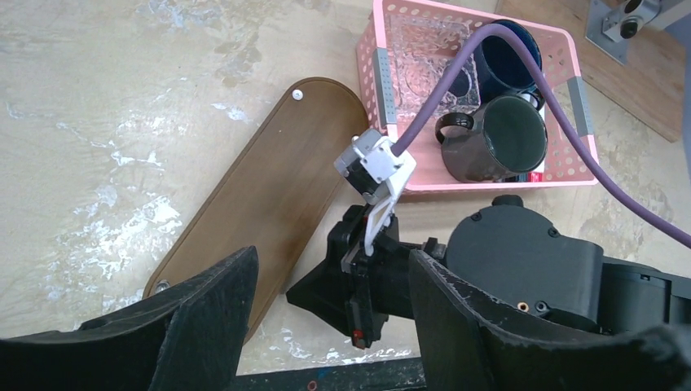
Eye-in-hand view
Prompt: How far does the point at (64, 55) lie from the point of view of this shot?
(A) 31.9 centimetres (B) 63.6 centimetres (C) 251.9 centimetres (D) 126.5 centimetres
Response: (A)

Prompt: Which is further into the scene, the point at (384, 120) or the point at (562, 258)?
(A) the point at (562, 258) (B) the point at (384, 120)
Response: (B)

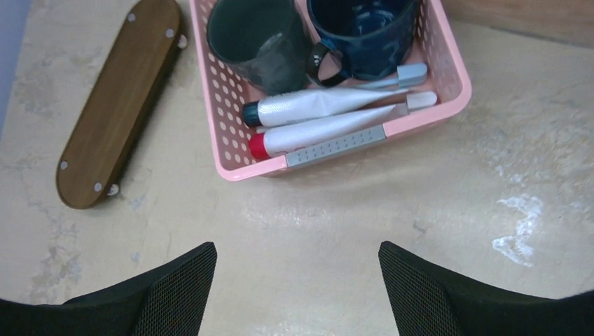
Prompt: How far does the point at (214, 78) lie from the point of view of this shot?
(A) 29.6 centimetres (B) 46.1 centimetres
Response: (A)

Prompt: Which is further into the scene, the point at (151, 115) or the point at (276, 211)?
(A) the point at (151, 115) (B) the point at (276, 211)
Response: (A)

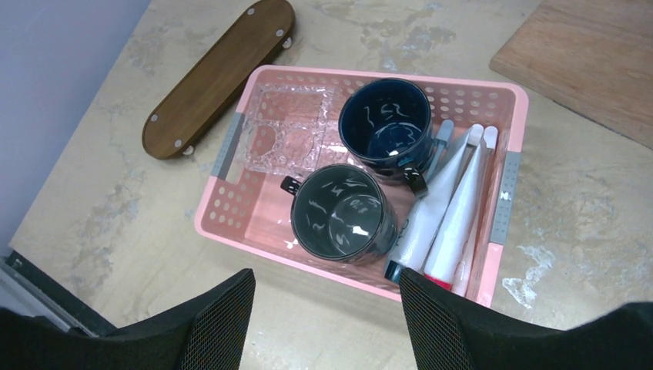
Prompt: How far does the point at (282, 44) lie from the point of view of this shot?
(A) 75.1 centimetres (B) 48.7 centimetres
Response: (B)

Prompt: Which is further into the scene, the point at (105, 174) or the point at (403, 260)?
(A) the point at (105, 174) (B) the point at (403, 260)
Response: (A)

